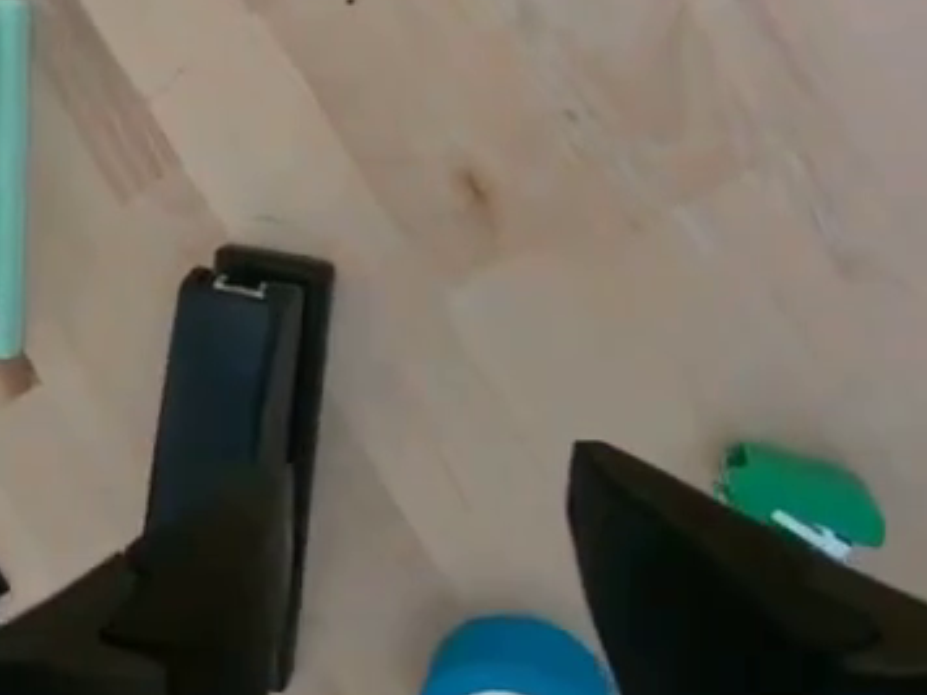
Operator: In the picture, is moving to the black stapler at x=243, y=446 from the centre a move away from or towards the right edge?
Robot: away from
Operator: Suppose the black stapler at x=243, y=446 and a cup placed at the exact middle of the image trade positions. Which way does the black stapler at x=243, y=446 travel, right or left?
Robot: right
